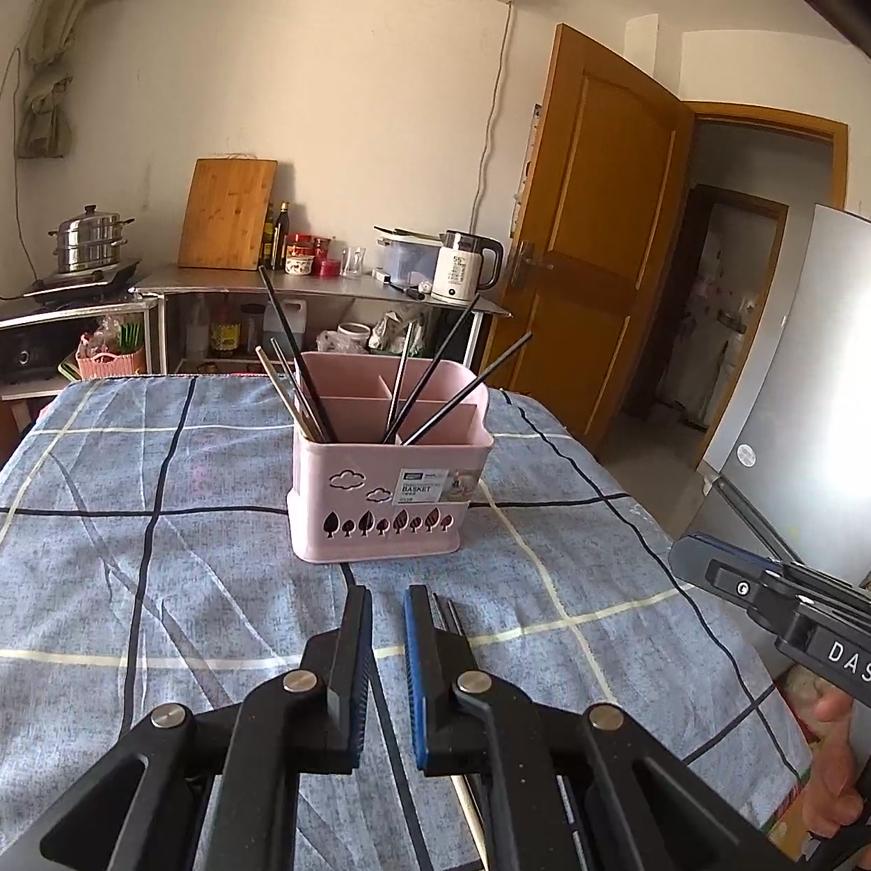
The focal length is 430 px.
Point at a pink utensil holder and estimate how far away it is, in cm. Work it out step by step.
Position in the image: (363, 498)
Opposite edges: (294, 453), (481, 473)
Size in the image = sqrt((481 - 294)^2 + (473 - 453)^2) = 188 px
Actual size: about 14.5 cm
Depth = focal length * actual size / size in the image = 430 * 14.5 / 188 = 33.2 cm
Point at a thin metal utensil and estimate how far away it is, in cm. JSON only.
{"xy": [449, 406], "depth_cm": 30.3}
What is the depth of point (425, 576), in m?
0.346
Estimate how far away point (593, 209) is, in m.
1.230
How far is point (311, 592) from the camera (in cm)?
31.2
